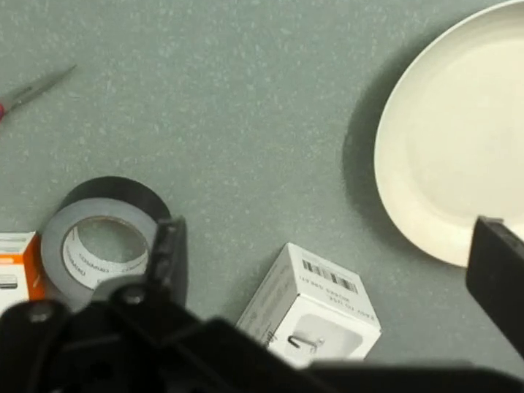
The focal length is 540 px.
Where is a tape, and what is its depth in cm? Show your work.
Position in the image: (118, 199)
Opposite edges: (43, 267), (161, 200)
Size in pixels = √((161 - 43)² + (267 - 200)²) = 136 px
Physical size ≈ 12.2 cm
Distance from the camera = focal length · physical size / size in pixels = 540 · 12.2 / 136 = 48.4 cm
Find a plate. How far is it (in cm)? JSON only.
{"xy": [523, 134], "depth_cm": 49.5}
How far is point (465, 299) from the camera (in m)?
0.572
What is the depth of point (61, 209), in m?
0.463
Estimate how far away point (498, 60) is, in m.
0.468
